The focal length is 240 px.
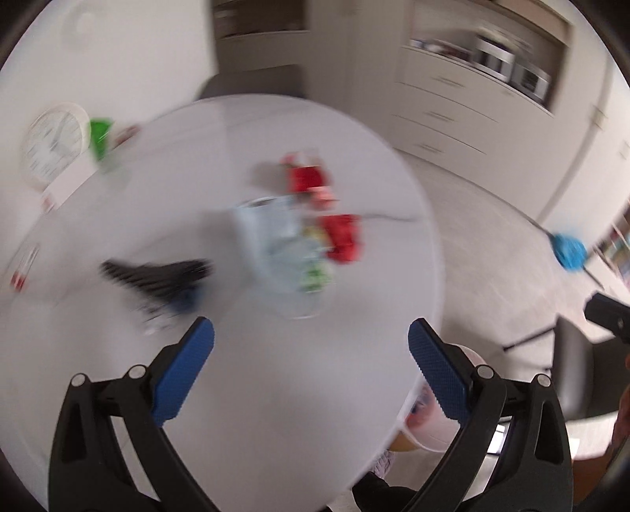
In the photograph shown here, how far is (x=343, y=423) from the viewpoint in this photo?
8.60 inches

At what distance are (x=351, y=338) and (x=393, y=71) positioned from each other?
1882 millimetres

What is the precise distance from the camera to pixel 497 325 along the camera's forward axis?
39.63 inches

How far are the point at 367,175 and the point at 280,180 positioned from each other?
17.1cm

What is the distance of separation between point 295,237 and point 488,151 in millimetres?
1876

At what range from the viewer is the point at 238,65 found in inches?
73.81

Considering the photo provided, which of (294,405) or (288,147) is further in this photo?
(288,147)

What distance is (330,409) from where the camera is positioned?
22.9 centimetres

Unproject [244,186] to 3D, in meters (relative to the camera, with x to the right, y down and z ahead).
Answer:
(-0.126, -0.131, 0.435)

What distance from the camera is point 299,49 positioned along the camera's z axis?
1.513 m

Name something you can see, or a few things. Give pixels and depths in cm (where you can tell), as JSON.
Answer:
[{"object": "bin", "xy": [429, 425]}, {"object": "clear bag", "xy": [276, 244]}, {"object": "blue mop", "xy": [569, 250]}, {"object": "table", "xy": [276, 394], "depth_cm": 23.8}]

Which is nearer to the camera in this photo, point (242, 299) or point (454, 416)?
point (454, 416)

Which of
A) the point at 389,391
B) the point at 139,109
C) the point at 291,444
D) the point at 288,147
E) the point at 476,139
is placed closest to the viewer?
the point at 291,444

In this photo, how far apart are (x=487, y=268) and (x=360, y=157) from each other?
4.085 feet

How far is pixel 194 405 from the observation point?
0.732 feet

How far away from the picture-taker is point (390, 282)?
12.59 inches

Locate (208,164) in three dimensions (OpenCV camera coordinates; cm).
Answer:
(-23.2, -20.7, 48.7)

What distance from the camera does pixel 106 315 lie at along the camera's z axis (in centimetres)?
27.6
